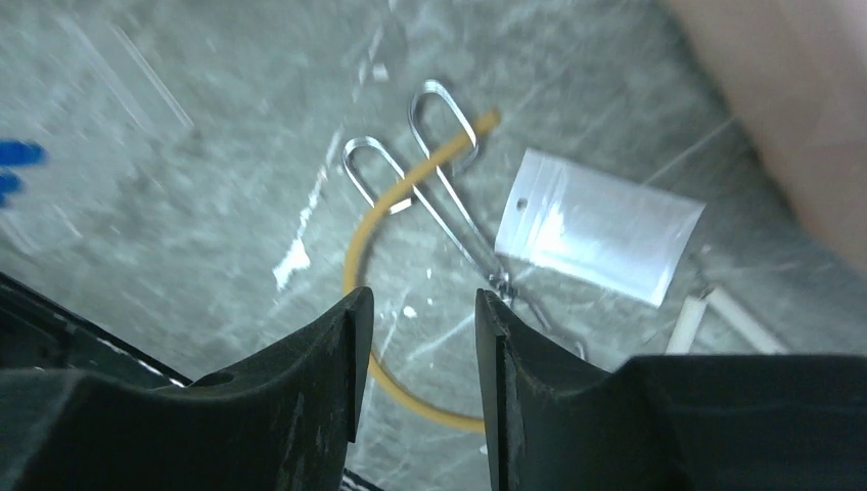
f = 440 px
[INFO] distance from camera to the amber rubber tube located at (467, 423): 287 millimetres.
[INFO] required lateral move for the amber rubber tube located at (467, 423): Right.
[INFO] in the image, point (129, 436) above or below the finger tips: Below.
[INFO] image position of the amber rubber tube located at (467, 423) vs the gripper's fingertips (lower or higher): Lower.
